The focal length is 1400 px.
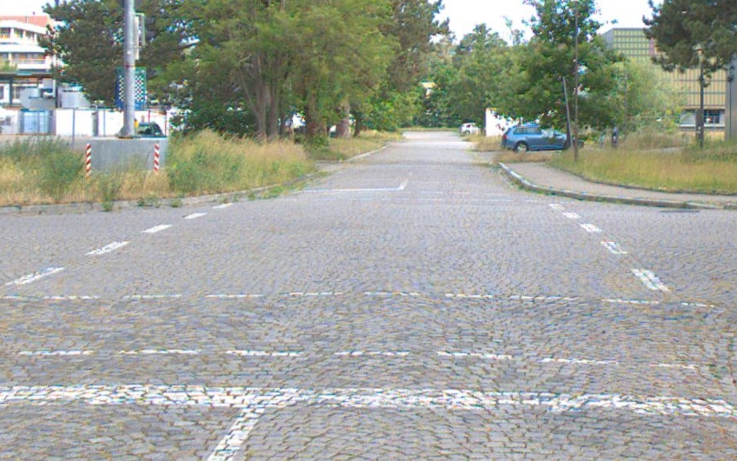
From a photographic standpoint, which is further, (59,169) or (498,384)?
(59,169)

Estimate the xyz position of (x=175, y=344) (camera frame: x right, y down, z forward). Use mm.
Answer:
(-1311, 740, 9861)

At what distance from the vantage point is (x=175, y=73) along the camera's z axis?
59769mm

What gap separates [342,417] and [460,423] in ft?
2.06

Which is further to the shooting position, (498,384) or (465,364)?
(465,364)

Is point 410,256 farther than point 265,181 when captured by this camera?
No

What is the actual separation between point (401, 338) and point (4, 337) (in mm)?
2835

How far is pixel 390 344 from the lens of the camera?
32.2 ft

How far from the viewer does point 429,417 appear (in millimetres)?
7618

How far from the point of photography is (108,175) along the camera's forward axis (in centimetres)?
2828

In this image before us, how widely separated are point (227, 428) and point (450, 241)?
34.2 feet

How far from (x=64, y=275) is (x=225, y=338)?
4969 millimetres

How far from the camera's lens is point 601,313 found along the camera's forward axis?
11.7 m

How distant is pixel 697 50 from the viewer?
4212 centimetres

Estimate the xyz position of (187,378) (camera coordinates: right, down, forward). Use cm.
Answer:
(-108, 84, 865)

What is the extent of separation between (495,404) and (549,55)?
4677cm

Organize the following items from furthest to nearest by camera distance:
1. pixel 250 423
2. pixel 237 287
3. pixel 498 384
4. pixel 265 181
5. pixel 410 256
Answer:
pixel 265 181 > pixel 410 256 > pixel 237 287 > pixel 498 384 > pixel 250 423

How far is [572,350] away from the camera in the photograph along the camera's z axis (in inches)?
382

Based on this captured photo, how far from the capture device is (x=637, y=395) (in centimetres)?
824

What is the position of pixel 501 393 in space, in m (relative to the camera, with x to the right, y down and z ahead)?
(0.77, 0.90, 8.20)

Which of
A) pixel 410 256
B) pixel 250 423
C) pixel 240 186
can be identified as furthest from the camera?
pixel 240 186

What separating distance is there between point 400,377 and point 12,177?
19.2 metres

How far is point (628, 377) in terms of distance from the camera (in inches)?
348
